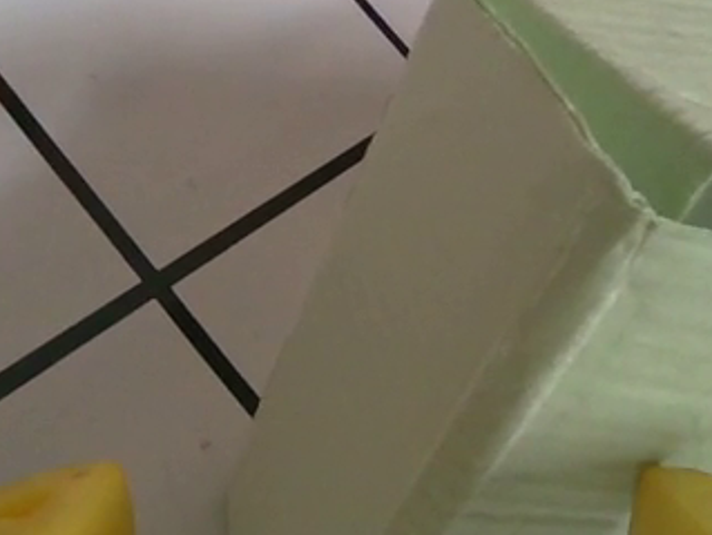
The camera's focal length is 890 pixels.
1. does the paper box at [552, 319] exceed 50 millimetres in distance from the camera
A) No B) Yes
B
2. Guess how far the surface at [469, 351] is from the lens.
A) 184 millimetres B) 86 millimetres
B
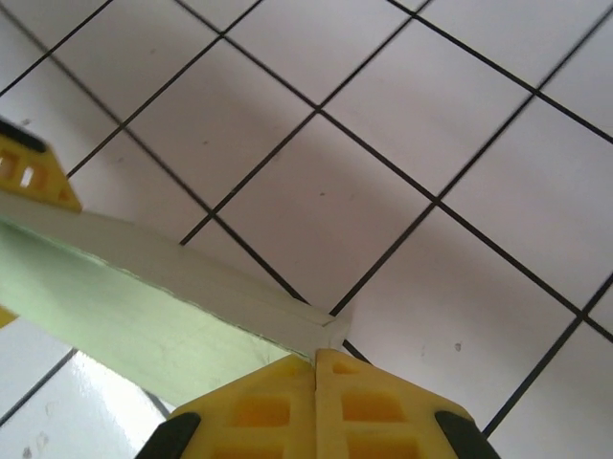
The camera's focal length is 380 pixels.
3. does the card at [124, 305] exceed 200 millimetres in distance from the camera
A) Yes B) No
B
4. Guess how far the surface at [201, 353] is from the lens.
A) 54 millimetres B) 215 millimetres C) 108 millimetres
C
